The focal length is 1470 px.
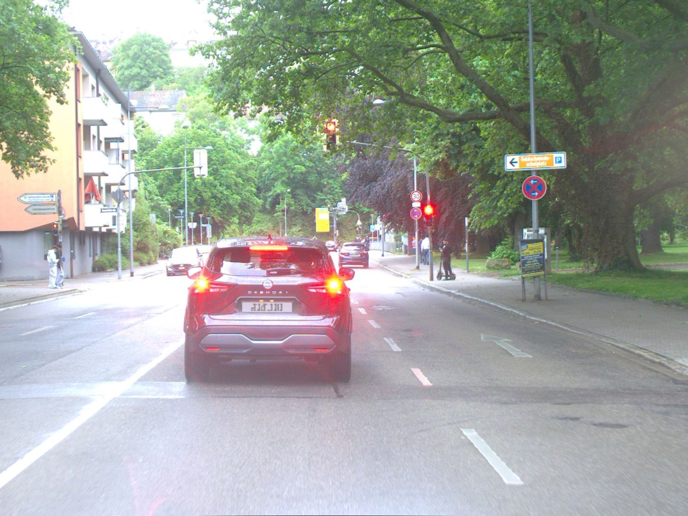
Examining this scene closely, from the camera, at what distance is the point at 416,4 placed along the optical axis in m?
43.5

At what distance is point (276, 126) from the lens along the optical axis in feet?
160

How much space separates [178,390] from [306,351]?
1.45 meters

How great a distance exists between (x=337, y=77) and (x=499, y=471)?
40036 mm

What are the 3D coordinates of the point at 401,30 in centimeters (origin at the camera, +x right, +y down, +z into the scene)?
(196, -768, 5017)

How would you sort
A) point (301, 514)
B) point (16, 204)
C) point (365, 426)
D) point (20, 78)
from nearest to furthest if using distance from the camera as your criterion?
point (301, 514) < point (365, 426) < point (20, 78) < point (16, 204)

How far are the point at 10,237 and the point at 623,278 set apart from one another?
3610 centimetres

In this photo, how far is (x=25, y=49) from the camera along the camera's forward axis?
41.0m

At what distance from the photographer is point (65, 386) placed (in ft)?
52.1

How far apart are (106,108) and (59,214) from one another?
807cm

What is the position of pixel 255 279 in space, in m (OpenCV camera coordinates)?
(-0.91, 0.22, 15.14)

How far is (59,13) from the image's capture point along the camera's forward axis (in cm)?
4315

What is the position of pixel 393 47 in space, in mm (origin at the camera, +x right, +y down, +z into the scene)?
(1515, -6385, 45034)

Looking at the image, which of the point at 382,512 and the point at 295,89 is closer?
the point at 382,512

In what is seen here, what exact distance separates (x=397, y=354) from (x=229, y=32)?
1059 inches

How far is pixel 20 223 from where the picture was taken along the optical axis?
7077 centimetres

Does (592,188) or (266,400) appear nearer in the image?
(266,400)

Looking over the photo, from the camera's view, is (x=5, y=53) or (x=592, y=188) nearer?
(x=5, y=53)

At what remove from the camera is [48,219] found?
7088 cm

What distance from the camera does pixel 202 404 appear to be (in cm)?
1412

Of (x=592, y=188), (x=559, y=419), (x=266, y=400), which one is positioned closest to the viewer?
(x=559, y=419)

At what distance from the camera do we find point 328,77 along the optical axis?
160ft

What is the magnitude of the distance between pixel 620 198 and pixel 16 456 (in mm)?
38027
